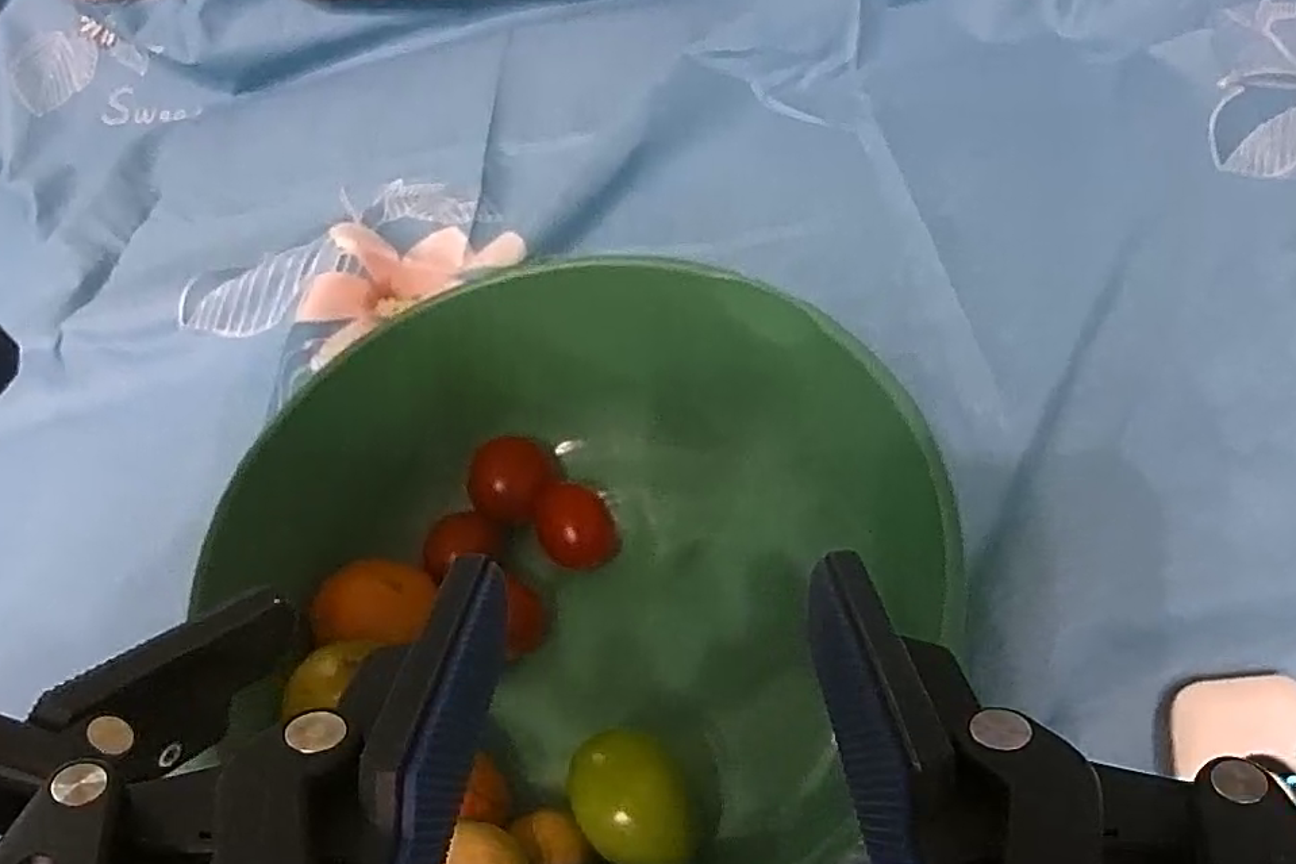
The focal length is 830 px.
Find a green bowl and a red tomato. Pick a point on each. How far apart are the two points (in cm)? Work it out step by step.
Green bowl: pixel (748, 441), depth ≈ 26.9 cm
Red tomato: pixel (575, 526), depth ≈ 26.5 cm
Gap across the image ≈ 6.3 cm
Depth gap = 26.9 − 26.5 = 0.4 cm
Total distance = √(gap across the image² + depth gap²) = √(6.3² + 0.4²) = 6.3 cm
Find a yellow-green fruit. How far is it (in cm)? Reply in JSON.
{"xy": [552, 843], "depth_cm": 19.3}
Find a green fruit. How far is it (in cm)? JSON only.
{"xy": [627, 788], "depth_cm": 19.5}
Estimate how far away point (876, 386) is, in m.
0.214
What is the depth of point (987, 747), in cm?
6.9
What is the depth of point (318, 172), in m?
0.456
